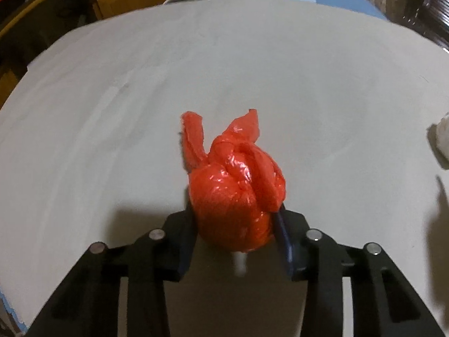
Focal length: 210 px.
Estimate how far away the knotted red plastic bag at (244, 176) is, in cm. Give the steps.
True span: about 4.9 cm
Opposite edges: (189, 186), (281, 171)
Span in the image = sqrt((281 - 189)^2 + (186 - 171)^2) = 93 px
Depth = focal length * true span / span in the image = 210 * 4.9 / 93 = 11.1 cm
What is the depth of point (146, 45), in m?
0.263
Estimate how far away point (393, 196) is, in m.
0.124
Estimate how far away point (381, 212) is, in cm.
11.9
